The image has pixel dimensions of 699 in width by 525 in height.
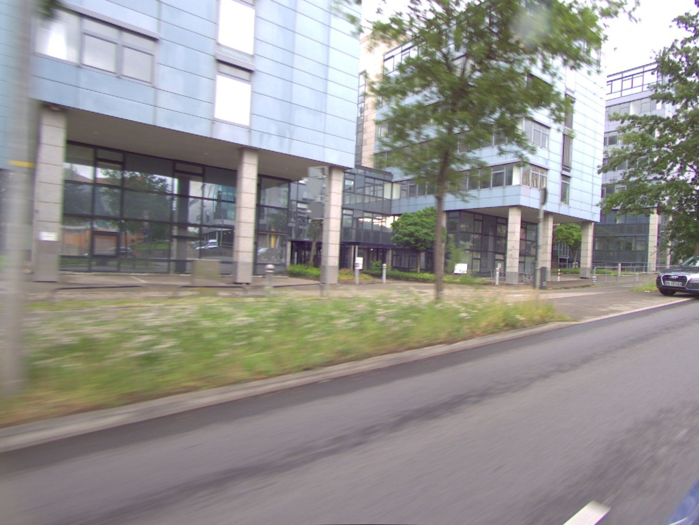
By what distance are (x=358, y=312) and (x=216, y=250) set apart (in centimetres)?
2032

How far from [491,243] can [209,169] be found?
89.4 ft

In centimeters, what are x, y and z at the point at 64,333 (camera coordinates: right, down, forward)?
(-299, 71, 470)

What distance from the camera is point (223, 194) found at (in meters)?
25.9

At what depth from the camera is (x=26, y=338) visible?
4134 mm

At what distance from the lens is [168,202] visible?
2413 cm

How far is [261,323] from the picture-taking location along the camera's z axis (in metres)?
6.10

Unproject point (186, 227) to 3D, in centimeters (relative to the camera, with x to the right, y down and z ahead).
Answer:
(-920, -192, 2506)

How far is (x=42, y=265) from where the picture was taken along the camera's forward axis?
16.2 m

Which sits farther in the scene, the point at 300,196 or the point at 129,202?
the point at 300,196

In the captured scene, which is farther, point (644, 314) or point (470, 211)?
point (470, 211)

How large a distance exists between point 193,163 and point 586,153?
33649 millimetres

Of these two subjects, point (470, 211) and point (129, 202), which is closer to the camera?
point (129, 202)

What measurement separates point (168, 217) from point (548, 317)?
21.0 m

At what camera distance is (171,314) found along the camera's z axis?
19.6ft

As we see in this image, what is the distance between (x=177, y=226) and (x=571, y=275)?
3750 centimetres

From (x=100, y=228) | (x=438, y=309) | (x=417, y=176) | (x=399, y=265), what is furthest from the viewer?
(x=399, y=265)

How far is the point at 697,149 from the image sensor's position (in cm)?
1987

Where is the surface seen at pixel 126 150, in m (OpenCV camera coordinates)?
(-11.46, -5.54, 22.81)

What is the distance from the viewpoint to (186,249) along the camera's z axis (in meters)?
25.1

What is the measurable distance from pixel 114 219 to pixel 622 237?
210 ft

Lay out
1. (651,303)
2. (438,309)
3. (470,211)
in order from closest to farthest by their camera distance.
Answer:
(438,309) → (651,303) → (470,211)

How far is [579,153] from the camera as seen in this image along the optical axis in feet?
125
